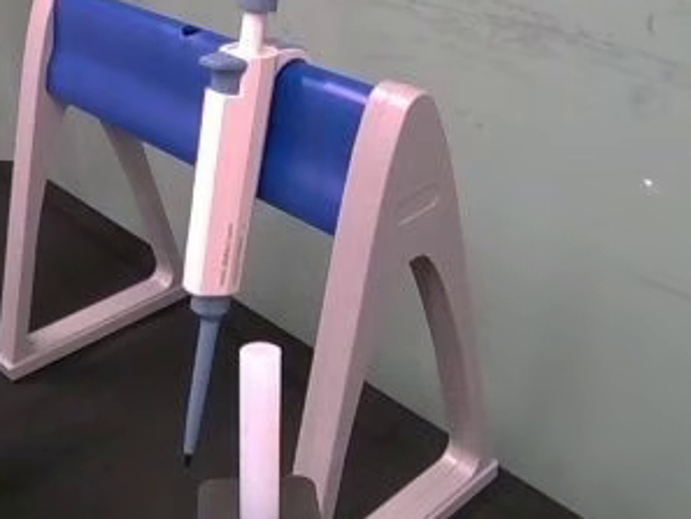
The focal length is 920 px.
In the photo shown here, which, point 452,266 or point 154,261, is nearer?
point 452,266

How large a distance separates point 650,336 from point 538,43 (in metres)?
0.26

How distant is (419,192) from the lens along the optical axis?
0.40 m

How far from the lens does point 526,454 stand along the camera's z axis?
3.216 ft

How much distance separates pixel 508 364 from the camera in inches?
36.96

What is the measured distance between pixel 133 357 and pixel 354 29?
15.85 inches

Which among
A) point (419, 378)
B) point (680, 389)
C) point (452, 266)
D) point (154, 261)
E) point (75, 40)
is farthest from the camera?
point (419, 378)

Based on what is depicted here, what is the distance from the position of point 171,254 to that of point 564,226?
0.34 metres

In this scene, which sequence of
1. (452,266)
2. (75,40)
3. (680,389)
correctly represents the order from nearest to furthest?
(452,266)
(75,40)
(680,389)

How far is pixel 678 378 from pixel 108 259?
482 millimetres

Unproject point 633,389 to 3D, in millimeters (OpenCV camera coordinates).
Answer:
(244, 110, 848)

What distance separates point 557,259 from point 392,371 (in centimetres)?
26.6

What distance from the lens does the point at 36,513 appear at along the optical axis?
536 millimetres

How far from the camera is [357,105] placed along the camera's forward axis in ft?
1.30

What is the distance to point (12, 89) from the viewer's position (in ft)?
4.77

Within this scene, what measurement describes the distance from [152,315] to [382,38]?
352 mm

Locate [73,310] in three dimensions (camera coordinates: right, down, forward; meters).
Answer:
(-0.214, 0.041, 0.705)

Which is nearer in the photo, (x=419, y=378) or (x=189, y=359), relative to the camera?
(x=189, y=359)

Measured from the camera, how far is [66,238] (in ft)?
2.58

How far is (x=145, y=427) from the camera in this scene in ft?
1.96

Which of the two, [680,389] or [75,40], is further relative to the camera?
[680,389]

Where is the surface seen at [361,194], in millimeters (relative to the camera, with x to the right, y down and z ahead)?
(6, -28, 391)

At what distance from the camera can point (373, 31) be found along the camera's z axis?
2.836 feet
